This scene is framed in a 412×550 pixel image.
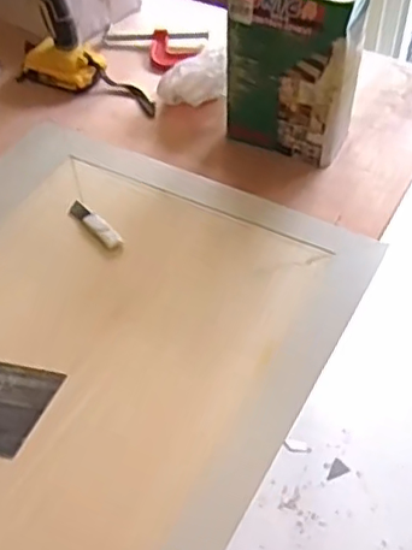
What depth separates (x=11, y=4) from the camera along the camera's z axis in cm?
107.5

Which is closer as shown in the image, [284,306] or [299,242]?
[284,306]

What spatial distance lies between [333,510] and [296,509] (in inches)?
3.03

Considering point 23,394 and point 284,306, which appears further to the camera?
point 284,306

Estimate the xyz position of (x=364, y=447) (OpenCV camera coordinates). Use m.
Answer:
(0.354, 0.385, 1.484)

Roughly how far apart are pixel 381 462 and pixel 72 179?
0.963 meters

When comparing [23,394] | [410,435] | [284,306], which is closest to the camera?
[23,394]

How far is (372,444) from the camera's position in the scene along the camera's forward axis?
148.8cm

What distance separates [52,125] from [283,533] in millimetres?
904

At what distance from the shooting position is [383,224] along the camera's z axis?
33.63 inches

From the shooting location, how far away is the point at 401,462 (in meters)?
1.462

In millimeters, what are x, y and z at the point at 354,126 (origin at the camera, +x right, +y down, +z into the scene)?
(215, -213, 994)

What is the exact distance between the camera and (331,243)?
0.817 m

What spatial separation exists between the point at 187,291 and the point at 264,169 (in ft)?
0.831

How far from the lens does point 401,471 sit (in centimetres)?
145.1

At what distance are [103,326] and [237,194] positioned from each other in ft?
0.928

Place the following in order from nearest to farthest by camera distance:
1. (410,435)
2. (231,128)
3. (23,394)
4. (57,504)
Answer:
(57,504)
(23,394)
(231,128)
(410,435)

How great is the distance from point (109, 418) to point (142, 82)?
601 millimetres

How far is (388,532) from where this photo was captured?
135.6 centimetres

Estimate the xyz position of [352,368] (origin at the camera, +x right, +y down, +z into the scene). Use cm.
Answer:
(35.4, 22.7, 162.0)

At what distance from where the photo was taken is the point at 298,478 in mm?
1422

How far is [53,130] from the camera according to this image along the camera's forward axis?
968 mm

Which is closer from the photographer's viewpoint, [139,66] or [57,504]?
[57,504]
